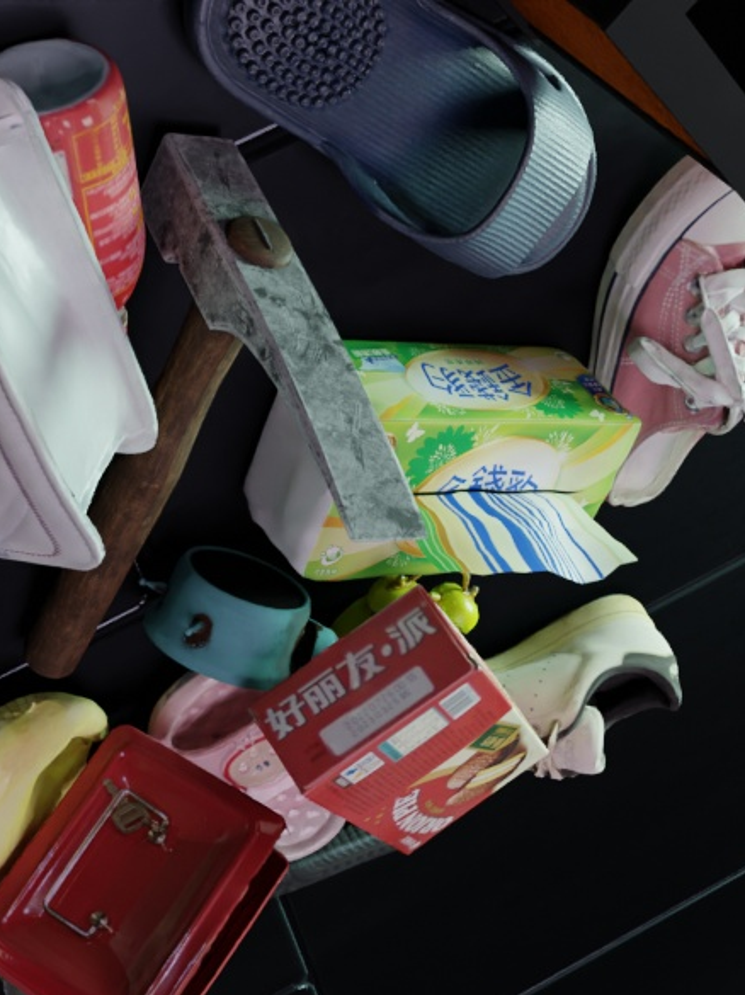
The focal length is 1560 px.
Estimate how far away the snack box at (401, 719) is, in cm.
89.1
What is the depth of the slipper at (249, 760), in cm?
97.7
